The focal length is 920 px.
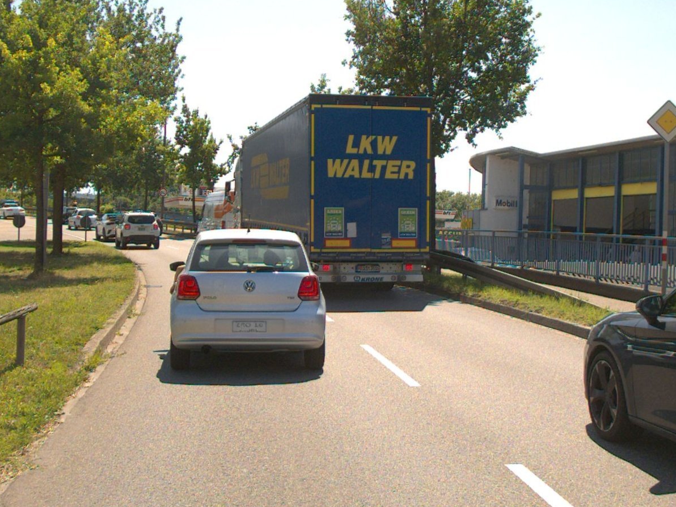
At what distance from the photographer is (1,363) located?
8.89m

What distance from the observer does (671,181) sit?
38738 mm

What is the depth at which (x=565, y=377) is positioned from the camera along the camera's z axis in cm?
946

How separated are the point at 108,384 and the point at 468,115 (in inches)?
649

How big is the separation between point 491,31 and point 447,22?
89.6 inches

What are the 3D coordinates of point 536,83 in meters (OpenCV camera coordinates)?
(4.96, -4.05, 22.80)

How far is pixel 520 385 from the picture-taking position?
9.10 metres

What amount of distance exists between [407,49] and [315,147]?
747 centimetres

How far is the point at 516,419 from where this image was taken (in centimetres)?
731

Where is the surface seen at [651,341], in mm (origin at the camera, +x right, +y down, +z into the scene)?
(2090, 560, 6174)

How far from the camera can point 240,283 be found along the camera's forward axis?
9.20 metres

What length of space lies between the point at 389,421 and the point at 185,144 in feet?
174

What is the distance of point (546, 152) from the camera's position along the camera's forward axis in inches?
1851

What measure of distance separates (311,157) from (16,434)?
12487mm

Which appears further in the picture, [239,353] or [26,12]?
[26,12]

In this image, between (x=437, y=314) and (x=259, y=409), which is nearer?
(x=259, y=409)

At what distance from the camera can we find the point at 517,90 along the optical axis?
24152mm

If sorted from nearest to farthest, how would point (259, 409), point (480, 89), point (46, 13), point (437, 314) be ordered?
point (259, 409)
point (437, 314)
point (46, 13)
point (480, 89)

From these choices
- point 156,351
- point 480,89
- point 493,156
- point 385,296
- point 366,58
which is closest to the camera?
point 156,351

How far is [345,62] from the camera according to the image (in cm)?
2587

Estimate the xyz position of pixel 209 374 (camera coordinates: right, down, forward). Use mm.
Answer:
(-1325, 1185, 9463)

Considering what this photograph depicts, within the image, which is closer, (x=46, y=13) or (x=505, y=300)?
(x=505, y=300)

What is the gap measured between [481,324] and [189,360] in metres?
6.44
